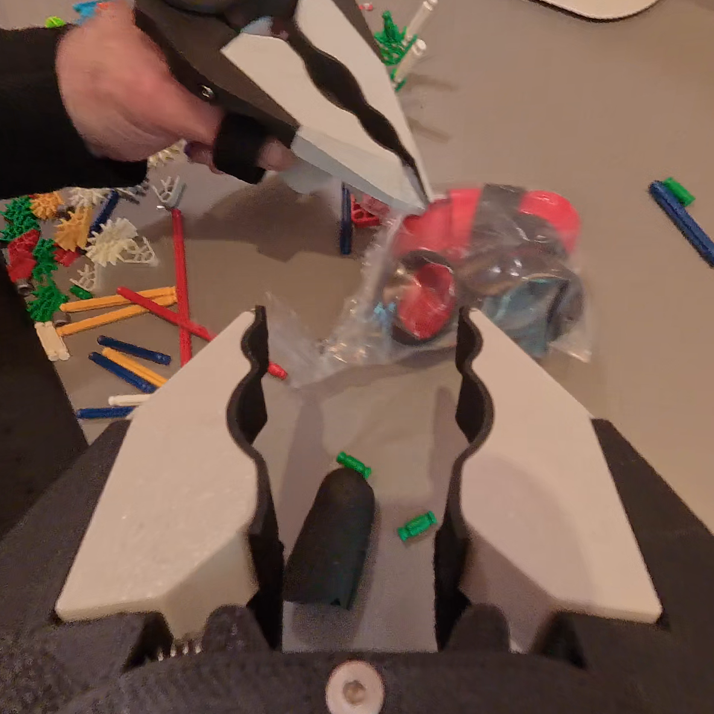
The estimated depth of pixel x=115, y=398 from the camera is 28.1 cm.
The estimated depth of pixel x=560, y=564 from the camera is 6.6 cm.
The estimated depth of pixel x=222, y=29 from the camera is 18.9 cm.
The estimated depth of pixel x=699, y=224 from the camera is 23.8 cm.
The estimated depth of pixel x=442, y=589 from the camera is 19.9 cm.
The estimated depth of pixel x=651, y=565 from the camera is 6.6 cm.
